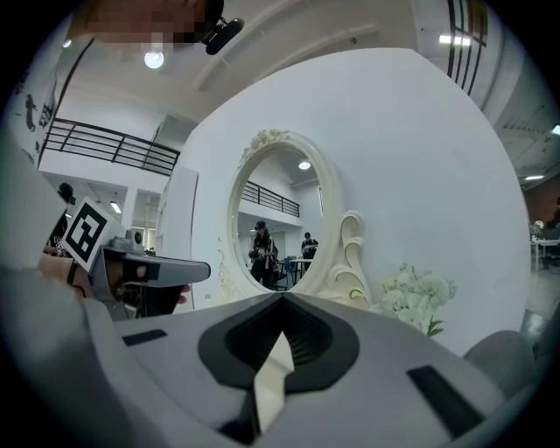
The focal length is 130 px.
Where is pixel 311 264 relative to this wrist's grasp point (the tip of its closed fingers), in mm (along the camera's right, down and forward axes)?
(80, 44, 215)

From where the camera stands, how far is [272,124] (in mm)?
465

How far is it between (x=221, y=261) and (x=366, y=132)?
0.687 m

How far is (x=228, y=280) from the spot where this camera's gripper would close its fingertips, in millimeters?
478

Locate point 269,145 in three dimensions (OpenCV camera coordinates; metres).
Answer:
(-0.048, -0.297, 0.443)

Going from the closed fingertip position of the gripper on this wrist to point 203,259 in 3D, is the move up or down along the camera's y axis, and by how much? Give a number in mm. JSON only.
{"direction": "down", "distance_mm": 127}

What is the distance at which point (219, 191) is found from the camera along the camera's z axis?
60.9 cm

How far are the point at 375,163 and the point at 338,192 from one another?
125 mm

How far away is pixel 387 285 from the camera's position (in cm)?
18.4

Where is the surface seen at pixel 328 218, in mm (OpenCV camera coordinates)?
(112, -19, 310)

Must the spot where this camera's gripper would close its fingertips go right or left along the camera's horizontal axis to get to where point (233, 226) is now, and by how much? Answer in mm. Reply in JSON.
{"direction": "left", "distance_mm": 198}

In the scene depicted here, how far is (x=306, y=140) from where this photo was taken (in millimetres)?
367

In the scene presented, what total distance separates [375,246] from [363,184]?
15.0 centimetres

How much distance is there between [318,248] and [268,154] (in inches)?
15.15

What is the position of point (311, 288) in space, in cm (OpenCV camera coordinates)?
(7.3, 15.8, 31.4)

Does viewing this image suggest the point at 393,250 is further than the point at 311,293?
No

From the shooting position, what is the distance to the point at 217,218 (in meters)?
0.589

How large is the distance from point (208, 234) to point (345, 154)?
0.675 m

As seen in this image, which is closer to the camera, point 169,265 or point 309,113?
point 169,265

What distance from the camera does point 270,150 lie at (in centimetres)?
45.0

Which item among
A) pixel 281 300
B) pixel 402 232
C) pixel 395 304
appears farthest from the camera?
pixel 402 232

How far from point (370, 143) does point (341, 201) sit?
181 millimetres

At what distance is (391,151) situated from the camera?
24.5 centimetres

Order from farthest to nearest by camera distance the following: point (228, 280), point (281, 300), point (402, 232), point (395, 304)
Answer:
point (228, 280) > point (402, 232) > point (395, 304) > point (281, 300)

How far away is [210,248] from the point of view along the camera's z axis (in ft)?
1.987

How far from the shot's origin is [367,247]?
0.266 meters

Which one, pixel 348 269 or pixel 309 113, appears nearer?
pixel 348 269
